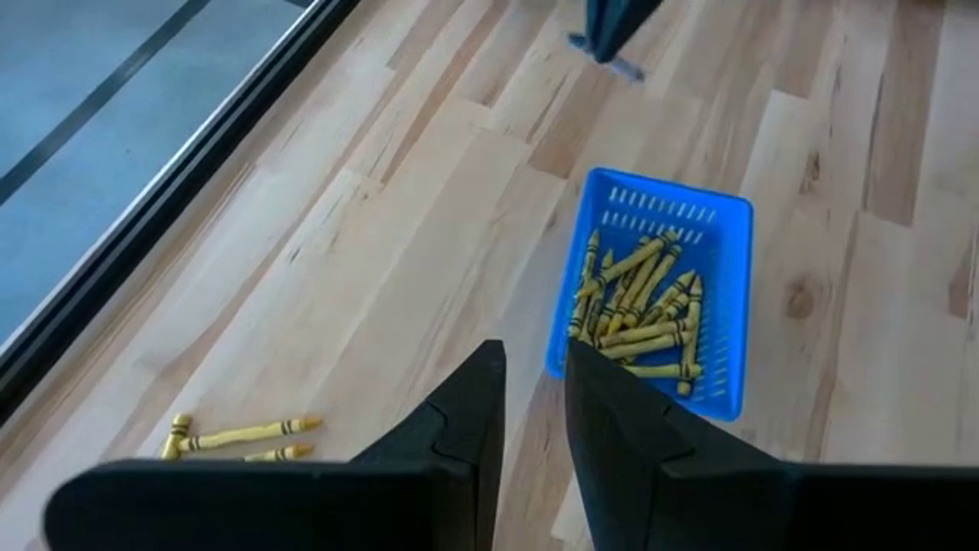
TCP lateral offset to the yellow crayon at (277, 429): left by 154 millimeters
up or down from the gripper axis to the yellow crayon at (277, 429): down
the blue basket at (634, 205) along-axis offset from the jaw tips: 265 millimeters
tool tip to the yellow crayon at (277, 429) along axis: 177 millimeters
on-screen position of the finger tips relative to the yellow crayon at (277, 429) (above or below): above
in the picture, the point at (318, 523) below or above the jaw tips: below
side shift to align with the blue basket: right by 93 millimeters
